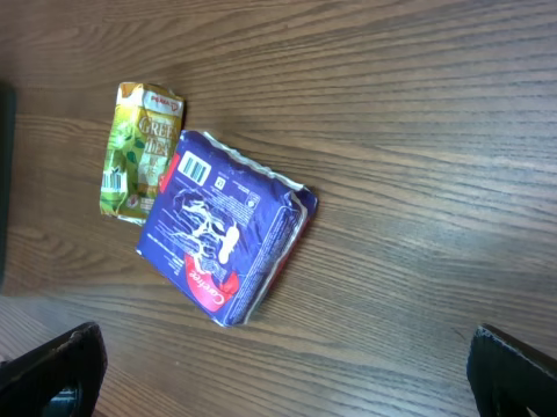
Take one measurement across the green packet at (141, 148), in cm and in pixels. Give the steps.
Physical size ≈ 13.4 cm
Opposite edges: (128, 220), (153, 86)
Size in the image = sqrt((153 - 128)^2 + (220 - 86)^2) = 136 px
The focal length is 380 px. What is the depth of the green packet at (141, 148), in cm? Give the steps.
Distance = focal length * physical size / size in the image = 380 * 13.4 / 136 = 37.4 cm
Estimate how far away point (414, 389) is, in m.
0.279
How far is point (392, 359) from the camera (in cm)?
28.8
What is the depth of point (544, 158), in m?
0.247
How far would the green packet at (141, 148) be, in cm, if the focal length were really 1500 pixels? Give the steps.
Distance = focal length * physical size / size in the image = 1500 * 13.4 / 136 = 147.8 cm
